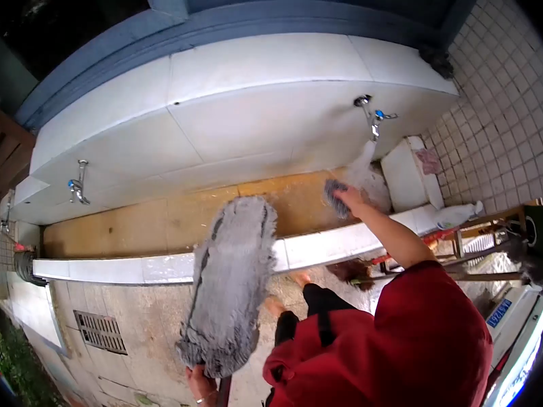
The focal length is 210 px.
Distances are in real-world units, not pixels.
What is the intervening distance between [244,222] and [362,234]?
35.8 centimetres

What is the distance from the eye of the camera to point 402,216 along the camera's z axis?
62.0 centimetres

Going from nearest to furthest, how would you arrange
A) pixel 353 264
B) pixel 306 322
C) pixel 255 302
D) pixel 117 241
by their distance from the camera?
pixel 255 302, pixel 306 322, pixel 117 241, pixel 353 264

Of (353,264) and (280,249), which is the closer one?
(280,249)

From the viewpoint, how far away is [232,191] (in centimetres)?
88.2

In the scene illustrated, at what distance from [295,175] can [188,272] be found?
58.1cm

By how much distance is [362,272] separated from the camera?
1.17 m

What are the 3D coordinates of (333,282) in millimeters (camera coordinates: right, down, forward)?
(409, 518, 1257)

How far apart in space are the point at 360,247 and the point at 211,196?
23.75 inches

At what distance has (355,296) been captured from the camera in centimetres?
124.5

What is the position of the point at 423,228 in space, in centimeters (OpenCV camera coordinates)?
(51.9, 8.9, 57.0)

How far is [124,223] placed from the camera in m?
0.81

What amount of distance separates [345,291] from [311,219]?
70.2cm

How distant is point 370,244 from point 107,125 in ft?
2.52

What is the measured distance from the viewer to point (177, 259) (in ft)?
1.78

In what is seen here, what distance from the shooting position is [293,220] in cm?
88.0

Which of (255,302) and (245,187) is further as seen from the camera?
(245,187)

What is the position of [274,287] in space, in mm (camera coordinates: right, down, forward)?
(24, 525, 1240)

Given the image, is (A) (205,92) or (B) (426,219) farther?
(B) (426,219)

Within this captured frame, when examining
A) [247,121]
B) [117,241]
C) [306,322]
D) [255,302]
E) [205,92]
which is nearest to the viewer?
[205,92]

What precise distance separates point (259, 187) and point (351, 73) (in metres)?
0.61

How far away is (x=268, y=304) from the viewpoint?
121.2 centimetres

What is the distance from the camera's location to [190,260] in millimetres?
552
